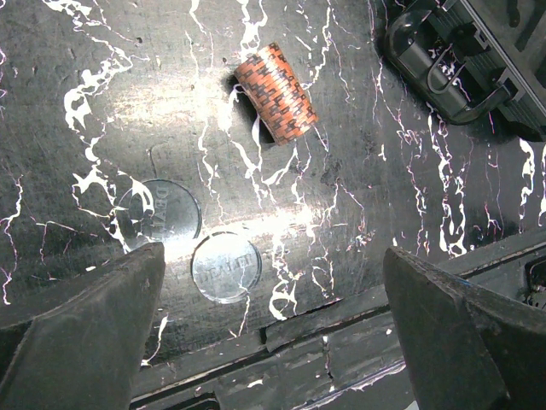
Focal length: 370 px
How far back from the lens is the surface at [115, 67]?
The surface at [115, 67] sits about 0.265 metres away.
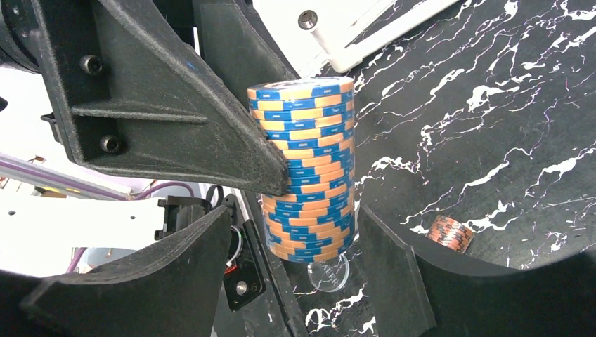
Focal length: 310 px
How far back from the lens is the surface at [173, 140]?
The surface at [173, 140] sits about 0.114 metres away.
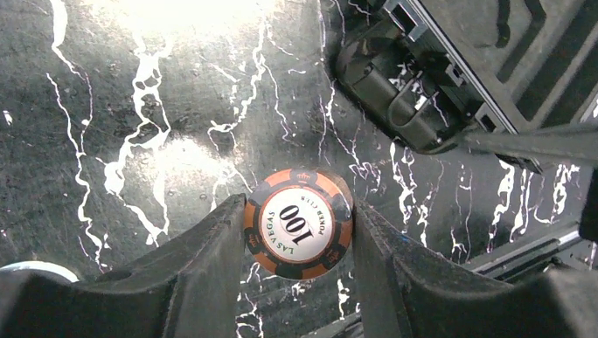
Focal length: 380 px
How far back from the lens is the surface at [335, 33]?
The surface at [335, 33] sits about 0.276 metres away.
